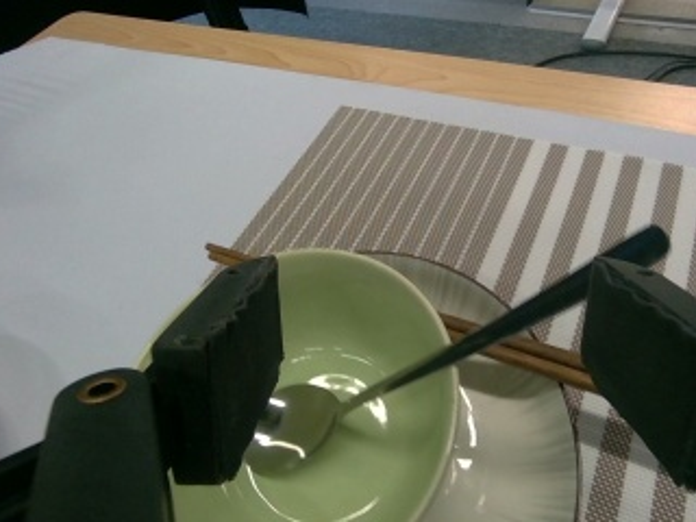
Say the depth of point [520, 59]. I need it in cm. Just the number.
139.9

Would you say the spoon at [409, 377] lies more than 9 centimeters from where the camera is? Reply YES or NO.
YES

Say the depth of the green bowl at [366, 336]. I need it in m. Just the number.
0.210

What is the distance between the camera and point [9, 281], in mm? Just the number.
336

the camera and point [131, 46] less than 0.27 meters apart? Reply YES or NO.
NO

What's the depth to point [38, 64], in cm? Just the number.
52.5

